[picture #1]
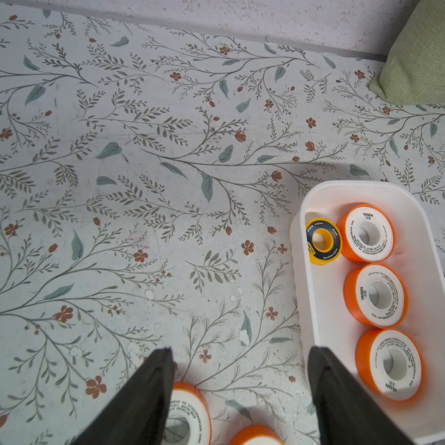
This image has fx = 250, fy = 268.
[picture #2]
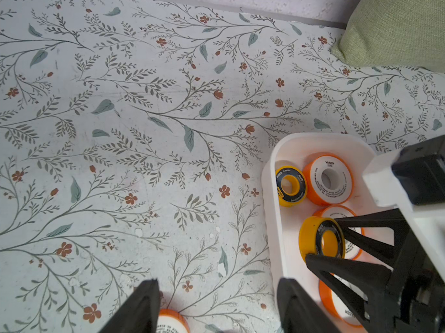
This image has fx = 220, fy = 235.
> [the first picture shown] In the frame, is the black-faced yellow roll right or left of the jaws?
Right.
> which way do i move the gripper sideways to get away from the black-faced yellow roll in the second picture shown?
Left.
